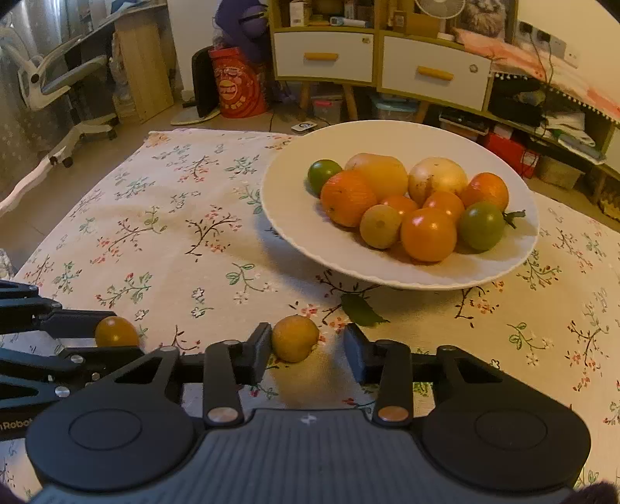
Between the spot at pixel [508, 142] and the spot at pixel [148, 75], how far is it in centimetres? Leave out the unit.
180.1
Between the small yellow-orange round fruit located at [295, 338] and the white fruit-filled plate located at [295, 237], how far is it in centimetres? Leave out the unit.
5.6
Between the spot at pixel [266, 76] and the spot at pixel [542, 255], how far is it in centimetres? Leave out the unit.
126.9
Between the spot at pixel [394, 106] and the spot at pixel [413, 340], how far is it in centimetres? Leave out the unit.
99.5
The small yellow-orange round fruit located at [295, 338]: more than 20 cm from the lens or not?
Nope.
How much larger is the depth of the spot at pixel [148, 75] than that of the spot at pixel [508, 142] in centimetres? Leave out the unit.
44.4
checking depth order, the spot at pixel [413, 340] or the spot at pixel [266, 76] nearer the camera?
spot at pixel [413, 340]
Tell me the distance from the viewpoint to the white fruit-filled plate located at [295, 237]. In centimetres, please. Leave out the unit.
16.1
